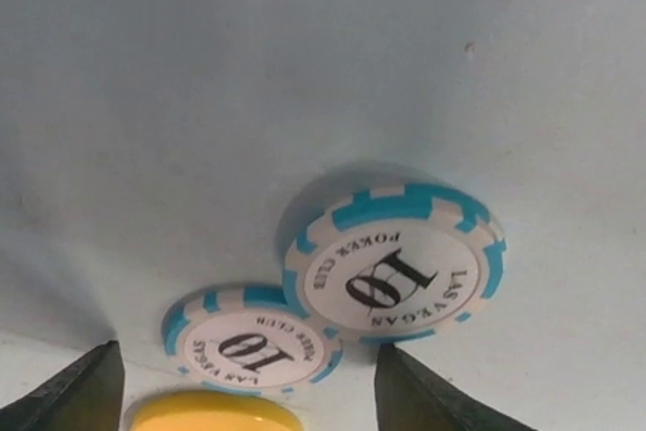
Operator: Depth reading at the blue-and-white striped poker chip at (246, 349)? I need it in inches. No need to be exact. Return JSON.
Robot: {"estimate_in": 6}
